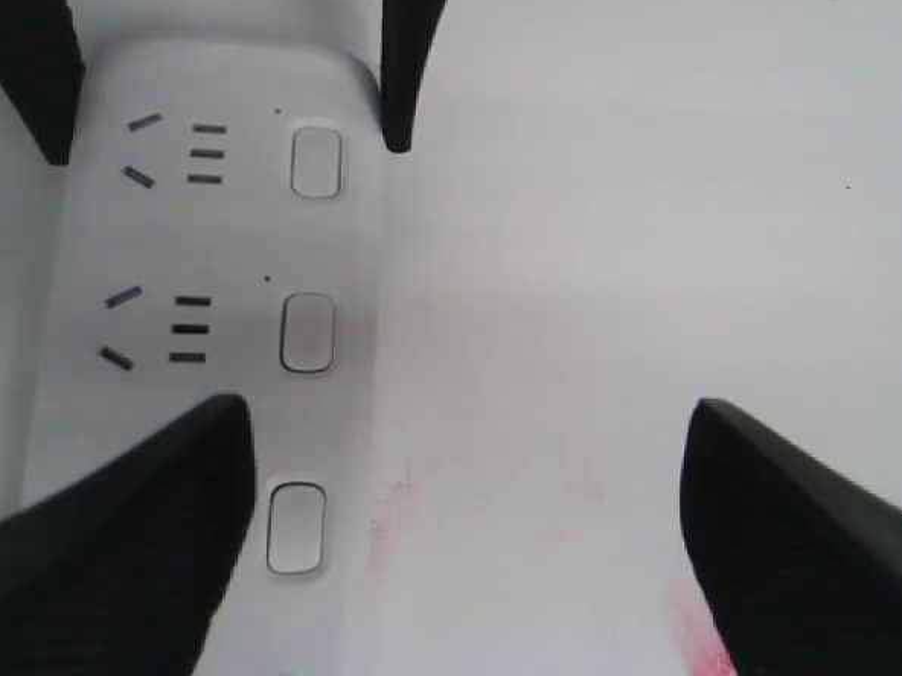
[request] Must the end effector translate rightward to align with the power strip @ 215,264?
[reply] no
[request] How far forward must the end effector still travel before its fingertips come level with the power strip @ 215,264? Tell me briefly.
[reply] Around 6.2 cm to go.
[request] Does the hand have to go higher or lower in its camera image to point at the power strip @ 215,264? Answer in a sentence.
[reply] Head up to aim at the power strip @ 215,264.
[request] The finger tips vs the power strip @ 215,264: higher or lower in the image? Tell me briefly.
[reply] The finger tips are lower in the image.
